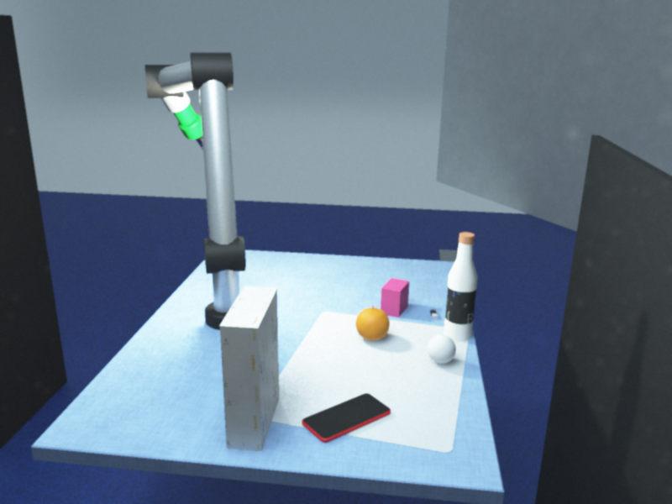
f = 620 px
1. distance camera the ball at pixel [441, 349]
1.20 metres
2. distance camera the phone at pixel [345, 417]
1.04 metres
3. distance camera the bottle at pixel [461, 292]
1.29 metres
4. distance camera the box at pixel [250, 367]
0.92 metres
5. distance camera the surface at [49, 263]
2.63 metres
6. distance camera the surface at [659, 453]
1.11 metres
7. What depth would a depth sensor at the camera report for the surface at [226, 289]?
1.34 metres
